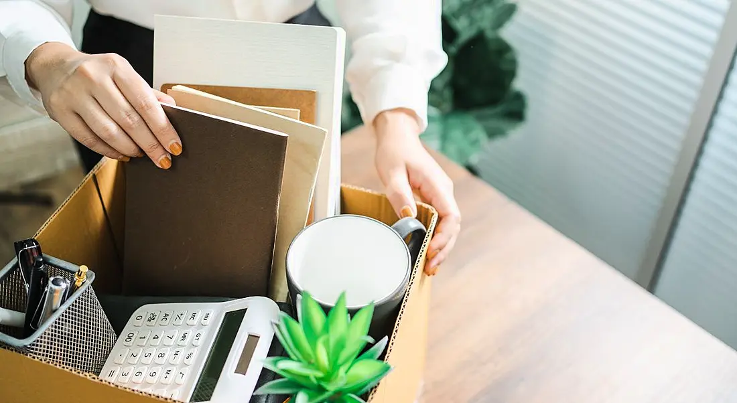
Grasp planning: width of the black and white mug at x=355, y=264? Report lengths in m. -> 0.090 m or so.
